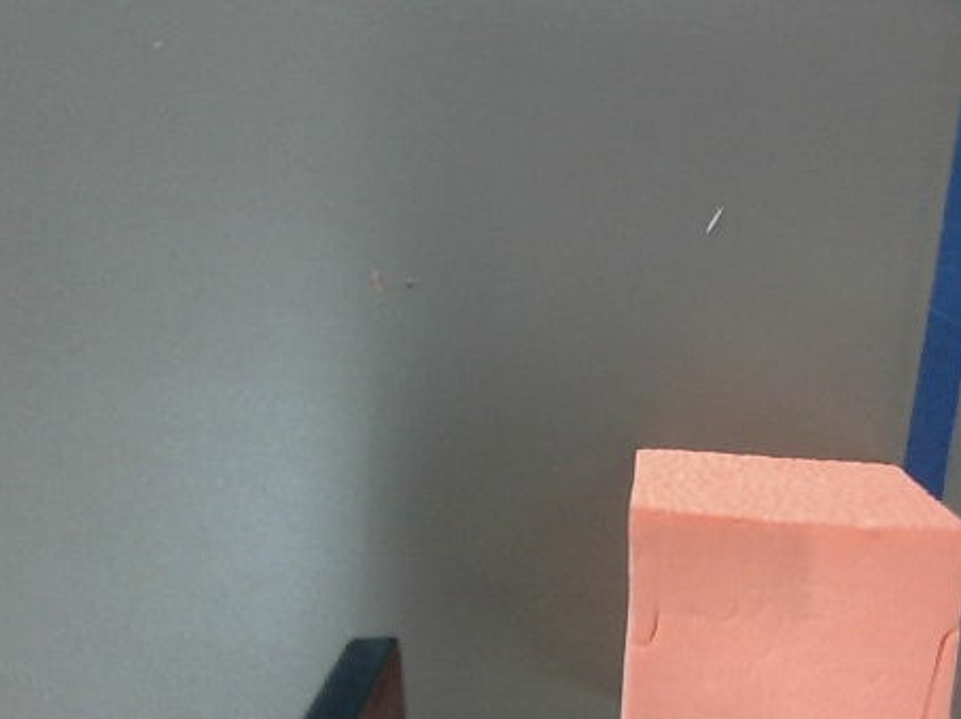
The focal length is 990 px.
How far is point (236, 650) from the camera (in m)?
0.239
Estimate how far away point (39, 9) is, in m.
0.221
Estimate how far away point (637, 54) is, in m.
0.217
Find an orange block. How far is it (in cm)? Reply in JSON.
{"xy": [794, 605], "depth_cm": 17.0}
